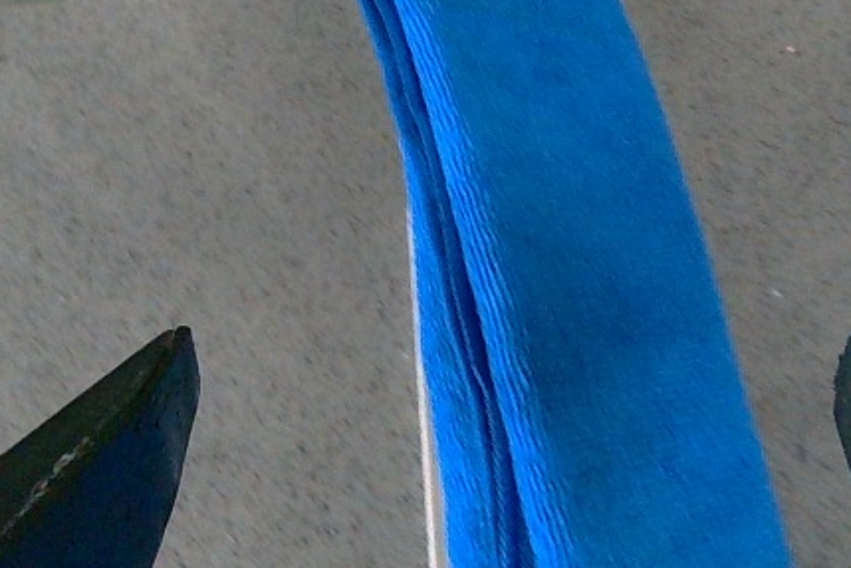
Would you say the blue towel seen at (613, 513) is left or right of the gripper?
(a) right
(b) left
a
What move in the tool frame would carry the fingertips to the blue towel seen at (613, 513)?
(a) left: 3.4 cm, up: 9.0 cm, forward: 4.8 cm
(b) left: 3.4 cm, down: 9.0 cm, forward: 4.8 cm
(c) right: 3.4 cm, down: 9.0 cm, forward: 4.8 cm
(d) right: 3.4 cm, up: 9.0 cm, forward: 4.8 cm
c
